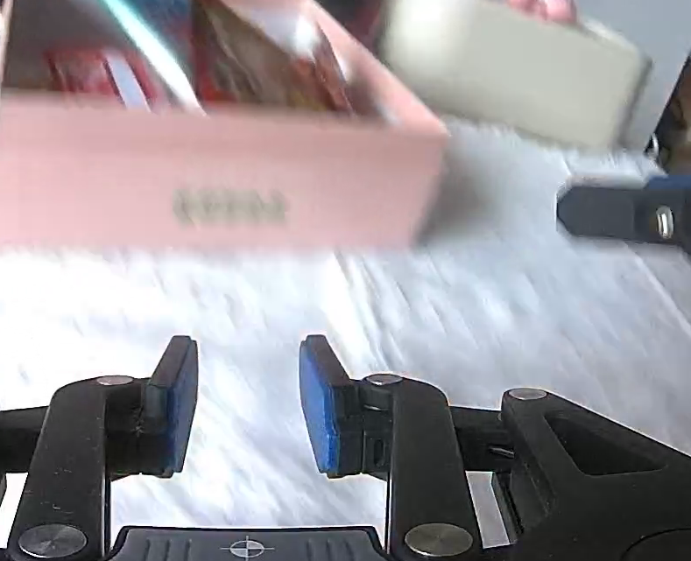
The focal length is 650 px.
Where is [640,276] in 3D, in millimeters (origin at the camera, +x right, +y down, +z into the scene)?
(187, 2, 386)

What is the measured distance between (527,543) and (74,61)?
1.049ft

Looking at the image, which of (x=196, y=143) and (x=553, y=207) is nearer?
(x=196, y=143)

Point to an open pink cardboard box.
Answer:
(208, 185)

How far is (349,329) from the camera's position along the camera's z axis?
0.266 m

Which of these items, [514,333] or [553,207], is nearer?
[514,333]

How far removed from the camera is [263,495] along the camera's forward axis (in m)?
0.185

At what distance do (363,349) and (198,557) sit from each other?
19.8 cm

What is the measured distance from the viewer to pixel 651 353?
0.321 m

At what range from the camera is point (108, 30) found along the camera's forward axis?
355mm

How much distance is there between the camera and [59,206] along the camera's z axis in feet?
0.756

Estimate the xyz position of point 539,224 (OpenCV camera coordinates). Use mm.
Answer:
(122, -32, 399)

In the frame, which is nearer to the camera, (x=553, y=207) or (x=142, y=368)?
(x=142, y=368)

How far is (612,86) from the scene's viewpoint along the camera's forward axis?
1.613 ft

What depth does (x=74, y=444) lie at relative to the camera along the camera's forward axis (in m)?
0.080

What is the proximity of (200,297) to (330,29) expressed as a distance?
20.8 cm

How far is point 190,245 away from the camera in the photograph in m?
0.267

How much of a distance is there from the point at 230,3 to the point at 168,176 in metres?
0.198
